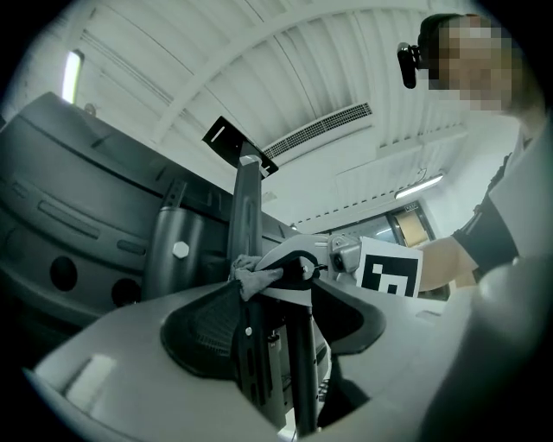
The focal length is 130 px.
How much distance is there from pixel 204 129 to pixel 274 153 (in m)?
0.83

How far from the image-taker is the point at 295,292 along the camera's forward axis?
0.502ft

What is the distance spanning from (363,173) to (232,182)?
2.26 metres

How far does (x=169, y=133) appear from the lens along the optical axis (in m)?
1.09

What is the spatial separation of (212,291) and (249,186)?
237 mm

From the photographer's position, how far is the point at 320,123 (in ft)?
3.40

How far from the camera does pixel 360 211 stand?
297.1 centimetres

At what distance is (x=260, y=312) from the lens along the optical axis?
17.7cm

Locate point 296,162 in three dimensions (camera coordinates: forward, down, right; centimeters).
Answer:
(139.9, -62.5, 23.5)

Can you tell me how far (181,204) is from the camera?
0.23 m

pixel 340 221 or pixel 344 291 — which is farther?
pixel 340 221

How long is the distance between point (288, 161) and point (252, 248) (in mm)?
1372

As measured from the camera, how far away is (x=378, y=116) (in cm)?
109.2

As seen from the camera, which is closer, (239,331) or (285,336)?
(239,331)

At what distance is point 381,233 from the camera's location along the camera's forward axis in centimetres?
286.7

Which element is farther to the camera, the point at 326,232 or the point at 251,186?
the point at 326,232

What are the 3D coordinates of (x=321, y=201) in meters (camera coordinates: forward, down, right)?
(2.764, -0.361, 1.006)

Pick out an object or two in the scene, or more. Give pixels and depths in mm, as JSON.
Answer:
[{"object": "post", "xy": [244, 216], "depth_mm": 234}]
